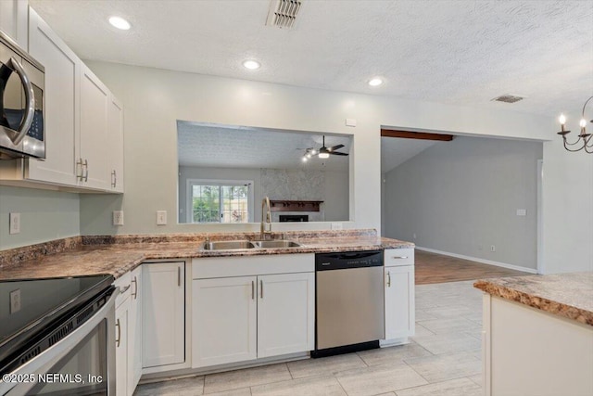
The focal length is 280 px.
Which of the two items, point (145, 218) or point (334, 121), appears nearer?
point (145, 218)

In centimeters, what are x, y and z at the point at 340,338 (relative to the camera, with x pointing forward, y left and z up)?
(231, -36, -115)

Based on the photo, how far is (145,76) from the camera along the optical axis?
252cm

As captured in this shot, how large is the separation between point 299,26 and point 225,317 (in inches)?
85.0

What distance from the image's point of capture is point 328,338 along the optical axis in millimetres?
2279

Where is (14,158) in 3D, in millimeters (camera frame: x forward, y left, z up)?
(1248, 1254, 177)

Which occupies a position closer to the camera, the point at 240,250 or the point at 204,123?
the point at 240,250

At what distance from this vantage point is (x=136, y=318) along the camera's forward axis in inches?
72.9

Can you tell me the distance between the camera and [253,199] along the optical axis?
8312 mm

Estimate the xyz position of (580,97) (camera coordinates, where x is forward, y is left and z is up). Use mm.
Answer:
(3383, -3420, 1205)

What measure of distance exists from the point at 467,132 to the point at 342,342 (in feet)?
9.89

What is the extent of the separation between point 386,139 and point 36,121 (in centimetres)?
691

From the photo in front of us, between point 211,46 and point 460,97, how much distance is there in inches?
110

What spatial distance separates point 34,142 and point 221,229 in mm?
1622

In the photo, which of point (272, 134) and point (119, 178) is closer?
point (119, 178)

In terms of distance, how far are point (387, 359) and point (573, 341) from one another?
1772 millimetres

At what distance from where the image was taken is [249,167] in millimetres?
8195

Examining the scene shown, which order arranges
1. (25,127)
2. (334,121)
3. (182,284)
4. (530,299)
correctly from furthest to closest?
(334,121)
(182,284)
(25,127)
(530,299)

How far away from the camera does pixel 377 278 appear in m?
2.41

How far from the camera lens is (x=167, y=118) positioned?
257cm

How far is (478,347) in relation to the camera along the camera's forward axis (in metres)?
2.49

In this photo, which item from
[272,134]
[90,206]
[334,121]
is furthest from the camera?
[272,134]

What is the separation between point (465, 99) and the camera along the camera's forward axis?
334 centimetres
